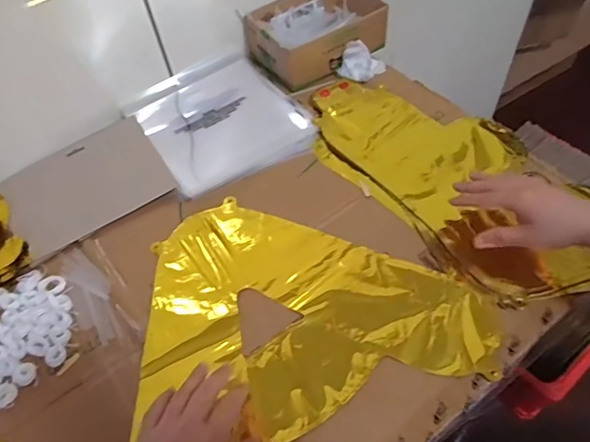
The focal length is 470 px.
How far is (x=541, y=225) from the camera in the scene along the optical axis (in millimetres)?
457

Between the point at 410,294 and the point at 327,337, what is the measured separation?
0.10 metres

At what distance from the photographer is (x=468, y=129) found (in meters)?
0.63

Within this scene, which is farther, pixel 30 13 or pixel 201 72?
pixel 201 72

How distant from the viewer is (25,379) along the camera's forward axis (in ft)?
1.55

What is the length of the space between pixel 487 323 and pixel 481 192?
0.14 m

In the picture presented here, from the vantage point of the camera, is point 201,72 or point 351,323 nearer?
point 351,323

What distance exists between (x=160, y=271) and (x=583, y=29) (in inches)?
73.89

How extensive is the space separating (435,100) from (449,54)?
797 millimetres

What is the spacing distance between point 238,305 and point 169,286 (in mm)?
83

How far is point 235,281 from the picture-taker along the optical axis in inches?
20.62

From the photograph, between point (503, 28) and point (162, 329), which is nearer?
point (162, 329)

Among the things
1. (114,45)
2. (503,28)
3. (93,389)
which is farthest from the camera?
(503,28)

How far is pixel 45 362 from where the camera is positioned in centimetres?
48.1

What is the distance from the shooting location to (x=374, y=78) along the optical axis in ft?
2.36

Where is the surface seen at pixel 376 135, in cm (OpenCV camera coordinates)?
(10.9, -11.4, 64.1)

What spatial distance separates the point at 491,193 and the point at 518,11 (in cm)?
98.1

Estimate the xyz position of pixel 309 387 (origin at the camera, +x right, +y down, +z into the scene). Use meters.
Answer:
(0.014, 0.163, 0.455)

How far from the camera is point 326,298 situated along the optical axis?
507 mm

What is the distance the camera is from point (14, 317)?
1.668 feet

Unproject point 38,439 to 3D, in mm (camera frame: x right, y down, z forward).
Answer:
(-249, 212, 448)

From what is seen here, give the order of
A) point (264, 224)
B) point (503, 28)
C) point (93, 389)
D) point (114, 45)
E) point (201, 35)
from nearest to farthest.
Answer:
point (93, 389), point (264, 224), point (114, 45), point (201, 35), point (503, 28)

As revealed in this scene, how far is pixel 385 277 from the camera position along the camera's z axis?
1.700ft
